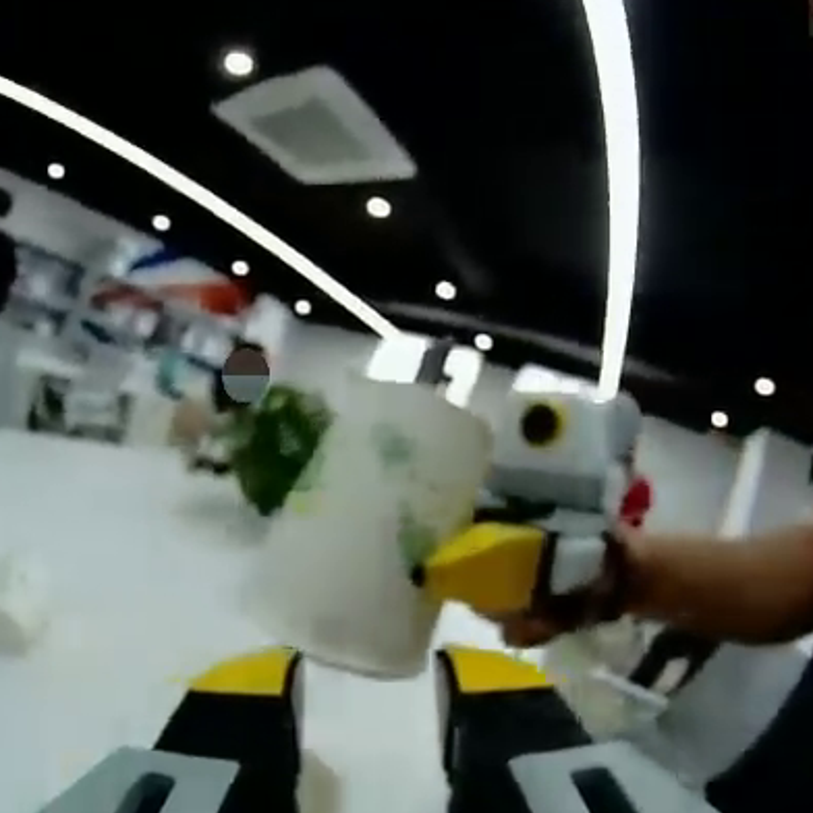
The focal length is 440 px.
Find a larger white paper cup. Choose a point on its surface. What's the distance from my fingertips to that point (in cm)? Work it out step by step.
Where the fingertips would meet: pixel (349, 632), depth ≈ 12.4 cm
Larger white paper cup: pixel (388, 486), depth ≈ 12.3 cm
Ahead = object depth − fingertip depth = 12.3 − 12.4 = -0.1 cm
Right of the fingertips ≈ 1.1 cm
Down from the fingertips ≈ -4.4 cm
Total distance = √(ahead² + right² + down²) = √((-0.1)² + 1.1² + (-4.4)²) = 4.5 cm
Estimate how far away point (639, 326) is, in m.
3.51
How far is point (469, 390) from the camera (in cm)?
589.1
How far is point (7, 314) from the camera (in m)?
3.45
